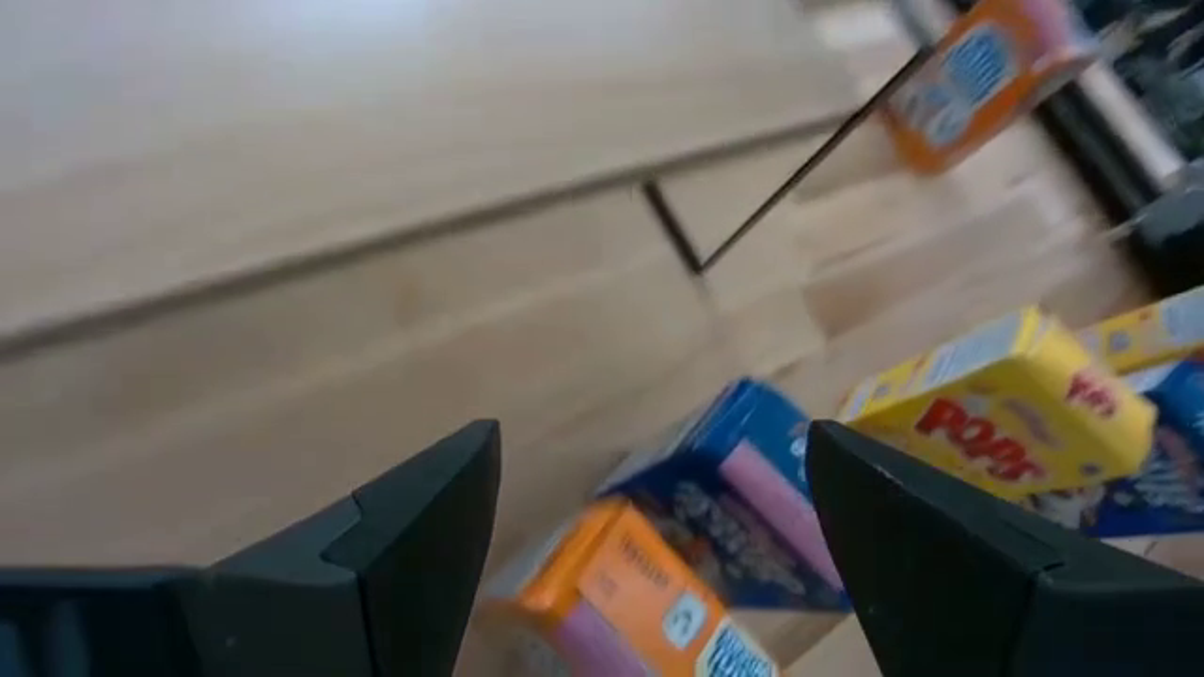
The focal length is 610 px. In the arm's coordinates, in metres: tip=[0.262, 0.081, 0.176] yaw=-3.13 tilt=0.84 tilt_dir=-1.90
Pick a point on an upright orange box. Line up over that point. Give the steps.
Upright orange box: pixel (631, 593)
Spot straight below the gripper: (486, 553)
Error right in the image ≈ 0.020 m
Error up in the image ≈ -0.021 m
Image right, in the arm's axes = (cos(yaw), sin(yaw)) = (cos(-3.13), sin(-3.13)) = (-1.000, -0.012)
Image up, in the arm's axes = (-sin(yaw), cos(yaw)) = (0.012, -1.000)
Move = error right × image right + error up × image up = 0.020 × (-1.000, -0.012) + (-0.021) × (0.012, -1.000) = (-0.020, 0.021) m
New position = tip + move = (0.262, 0.081) + (-0.020, 0.021) = (0.242, 0.102) m
Distance to move = √((-0.020)² + 0.021²) = 0.029 m
Lined up to begin with (within 0.02 m)? 0.029 ≥ 0.02, so no
